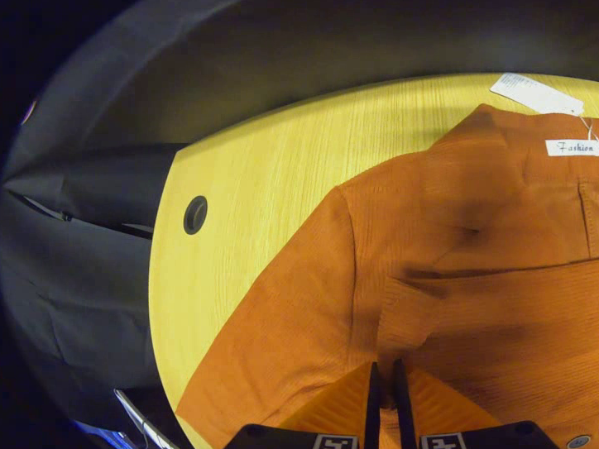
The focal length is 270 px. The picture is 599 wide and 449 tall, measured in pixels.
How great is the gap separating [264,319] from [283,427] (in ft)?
0.500

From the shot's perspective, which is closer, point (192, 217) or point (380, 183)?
point (380, 183)

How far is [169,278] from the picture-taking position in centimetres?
35.6

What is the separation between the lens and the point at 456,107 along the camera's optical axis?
0.608 feet

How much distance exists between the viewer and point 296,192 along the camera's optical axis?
0.250m

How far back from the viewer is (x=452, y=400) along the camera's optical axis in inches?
2.86

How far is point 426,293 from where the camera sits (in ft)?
0.495

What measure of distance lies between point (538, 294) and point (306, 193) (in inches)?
8.21

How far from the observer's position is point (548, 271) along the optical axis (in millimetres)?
108

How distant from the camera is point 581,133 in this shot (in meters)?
0.109

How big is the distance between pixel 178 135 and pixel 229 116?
0.086m

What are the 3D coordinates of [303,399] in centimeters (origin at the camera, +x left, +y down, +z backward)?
(1.1, 16.9, -18.6)

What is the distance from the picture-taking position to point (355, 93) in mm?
250

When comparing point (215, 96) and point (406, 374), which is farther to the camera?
point (215, 96)

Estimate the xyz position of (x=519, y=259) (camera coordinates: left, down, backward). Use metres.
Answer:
(-0.136, 0.023, -0.124)

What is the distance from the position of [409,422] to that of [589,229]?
0.182 metres

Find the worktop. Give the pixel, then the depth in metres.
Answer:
[254, 190], 0.284 metres

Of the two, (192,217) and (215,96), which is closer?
(215,96)
